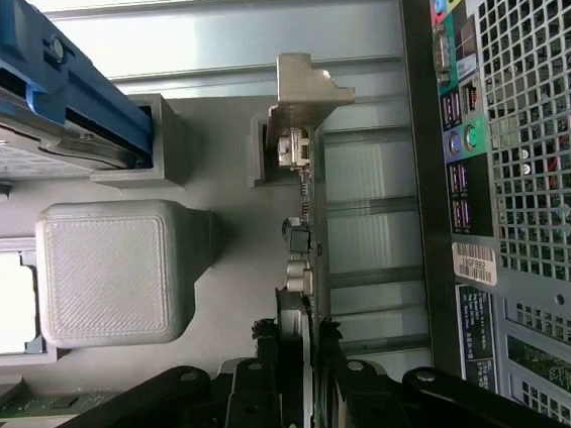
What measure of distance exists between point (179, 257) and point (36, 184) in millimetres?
172

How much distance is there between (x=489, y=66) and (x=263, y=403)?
0.522ft

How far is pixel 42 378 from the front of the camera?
0.207 metres

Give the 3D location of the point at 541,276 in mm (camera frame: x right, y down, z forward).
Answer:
(95, 23, 149)

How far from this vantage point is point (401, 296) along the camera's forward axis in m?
0.227

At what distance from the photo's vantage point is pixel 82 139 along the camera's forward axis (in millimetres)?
124

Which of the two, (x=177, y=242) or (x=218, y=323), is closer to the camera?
(x=177, y=242)

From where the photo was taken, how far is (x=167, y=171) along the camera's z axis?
17.8 centimetres

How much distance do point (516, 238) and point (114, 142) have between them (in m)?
0.159

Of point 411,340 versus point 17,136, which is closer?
point 17,136

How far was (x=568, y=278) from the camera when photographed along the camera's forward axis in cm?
13.6

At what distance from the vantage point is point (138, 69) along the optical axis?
21.9 cm

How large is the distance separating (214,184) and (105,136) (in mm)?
87

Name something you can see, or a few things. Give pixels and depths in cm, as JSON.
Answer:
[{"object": "hard drive", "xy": [11, 144], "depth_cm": 11.1}, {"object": "gpu", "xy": [306, 236], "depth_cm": 14.7}]

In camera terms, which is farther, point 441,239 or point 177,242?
point 441,239

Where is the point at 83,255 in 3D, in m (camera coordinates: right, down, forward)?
(-0.038, 0.008, 0.074)

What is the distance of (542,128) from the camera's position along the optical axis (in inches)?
5.59

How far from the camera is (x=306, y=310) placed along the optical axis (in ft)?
0.479
